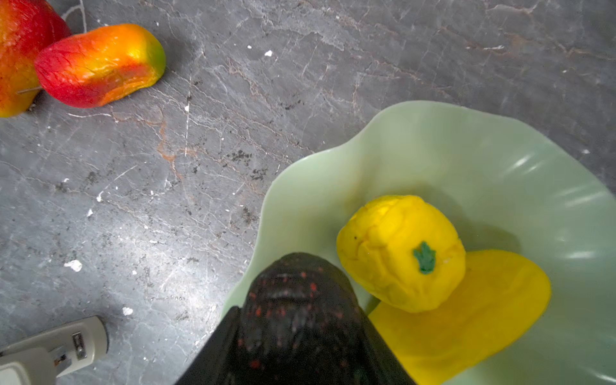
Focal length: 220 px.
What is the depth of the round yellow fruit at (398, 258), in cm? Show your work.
Actual size: about 5.7 cm
Edges: (370, 292), (439, 211)
Size in the image = sqrt((439 - 370)^2 + (292 - 211)^2) = 106 px
Distance = focal length * actual size / size in the image = 220 * 5.7 / 106 = 11.8 cm
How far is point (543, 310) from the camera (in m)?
0.119
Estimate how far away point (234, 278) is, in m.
0.170
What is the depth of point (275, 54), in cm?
17.6
